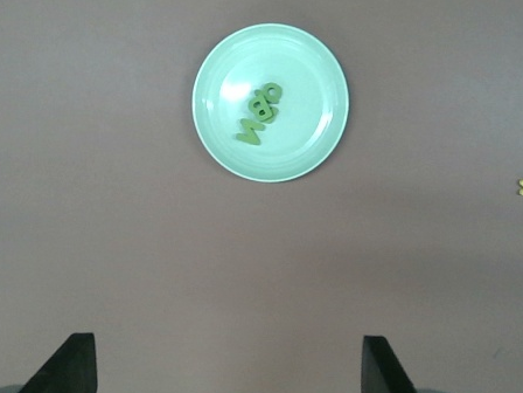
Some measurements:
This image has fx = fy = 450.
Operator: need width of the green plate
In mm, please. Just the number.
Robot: 202
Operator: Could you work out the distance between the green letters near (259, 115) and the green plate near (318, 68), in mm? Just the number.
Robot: 96
